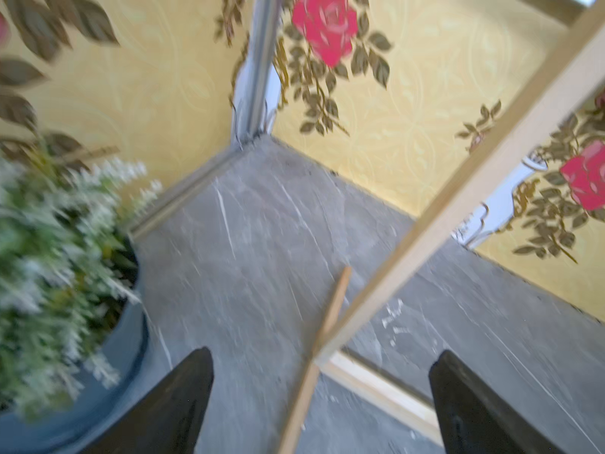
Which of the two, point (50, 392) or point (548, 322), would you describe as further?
point (548, 322)

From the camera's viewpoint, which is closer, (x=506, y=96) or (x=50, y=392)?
(x=50, y=392)

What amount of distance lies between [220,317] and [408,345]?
10.26 inches

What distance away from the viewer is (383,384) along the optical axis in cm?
27.3

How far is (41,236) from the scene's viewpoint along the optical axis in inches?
5.46

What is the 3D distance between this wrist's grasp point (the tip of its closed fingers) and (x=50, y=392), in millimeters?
141

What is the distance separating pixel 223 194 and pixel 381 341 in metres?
0.329

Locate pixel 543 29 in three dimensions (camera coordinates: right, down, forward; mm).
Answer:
(350, -269, 339)

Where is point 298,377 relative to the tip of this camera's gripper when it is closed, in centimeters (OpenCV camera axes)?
(-1.0, 11.3, 19.9)

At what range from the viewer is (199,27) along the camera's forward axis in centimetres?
35.5

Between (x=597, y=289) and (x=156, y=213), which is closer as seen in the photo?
(x=156, y=213)

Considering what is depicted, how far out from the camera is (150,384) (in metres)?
0.258

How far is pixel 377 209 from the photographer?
0.538 meters

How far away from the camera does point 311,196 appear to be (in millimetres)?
502

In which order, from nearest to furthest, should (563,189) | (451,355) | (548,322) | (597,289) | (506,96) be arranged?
1. (451,355)
2. (506,96)
3. (563,189)
4. (548,322)
5. (597,289)

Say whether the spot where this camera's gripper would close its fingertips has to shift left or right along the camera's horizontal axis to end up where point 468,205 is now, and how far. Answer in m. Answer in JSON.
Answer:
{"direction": "right", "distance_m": 0.075}

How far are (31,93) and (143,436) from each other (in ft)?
0.983

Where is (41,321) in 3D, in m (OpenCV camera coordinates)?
(-0.134, 0.045, 0.141)

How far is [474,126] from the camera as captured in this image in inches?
17.28

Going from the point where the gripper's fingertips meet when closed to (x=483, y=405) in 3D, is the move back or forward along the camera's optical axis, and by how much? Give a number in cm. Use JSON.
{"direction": "back", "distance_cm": 3.1}

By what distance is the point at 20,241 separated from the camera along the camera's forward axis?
0.134 m

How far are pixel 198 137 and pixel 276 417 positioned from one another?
0.419m

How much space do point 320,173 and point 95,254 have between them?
17.74 inches

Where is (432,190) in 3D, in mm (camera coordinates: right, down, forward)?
(285, -75, 534)

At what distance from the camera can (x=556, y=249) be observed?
50.8 cm

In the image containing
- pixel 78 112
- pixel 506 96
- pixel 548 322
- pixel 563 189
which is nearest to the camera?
pixel 78 112

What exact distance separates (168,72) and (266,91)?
0.247 metres
